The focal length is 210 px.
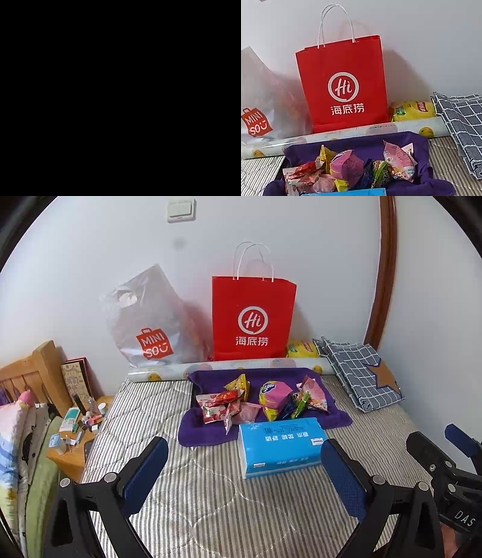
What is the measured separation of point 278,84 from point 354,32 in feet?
0.903

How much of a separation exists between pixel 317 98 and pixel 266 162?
240mm

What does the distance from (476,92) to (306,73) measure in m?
0.569

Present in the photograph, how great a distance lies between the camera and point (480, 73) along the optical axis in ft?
2.147

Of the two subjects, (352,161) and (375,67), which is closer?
(352,161)

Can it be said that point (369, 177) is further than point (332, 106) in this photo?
No

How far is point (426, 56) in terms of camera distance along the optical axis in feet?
2.140

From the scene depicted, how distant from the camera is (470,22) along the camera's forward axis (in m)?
0.603

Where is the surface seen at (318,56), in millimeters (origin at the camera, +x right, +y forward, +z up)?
(-112, 541, 112)

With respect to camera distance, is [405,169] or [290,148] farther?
[290,148]

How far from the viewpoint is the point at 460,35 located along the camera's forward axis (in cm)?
62.2

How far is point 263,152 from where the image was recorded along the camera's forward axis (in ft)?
1.859

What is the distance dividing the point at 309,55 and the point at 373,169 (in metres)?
0.334

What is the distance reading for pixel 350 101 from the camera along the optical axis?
0.579 m

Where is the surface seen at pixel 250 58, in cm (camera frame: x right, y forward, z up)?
(-31.0, 52.5, 12.4)

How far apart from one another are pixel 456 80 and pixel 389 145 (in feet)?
1.359

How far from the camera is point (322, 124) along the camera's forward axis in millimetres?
612

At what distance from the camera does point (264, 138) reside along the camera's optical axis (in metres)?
0.588

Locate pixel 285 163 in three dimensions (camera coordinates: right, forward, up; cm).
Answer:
(-19.4, 48.3, -15.2)

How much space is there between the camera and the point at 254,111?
1.821ft

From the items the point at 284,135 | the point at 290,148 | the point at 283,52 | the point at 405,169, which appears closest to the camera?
the point at 405,169

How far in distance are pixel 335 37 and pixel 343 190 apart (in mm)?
460

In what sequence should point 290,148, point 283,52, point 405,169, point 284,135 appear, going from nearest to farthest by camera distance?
point 405,169, point 290,148, point 284,135, point 283,52
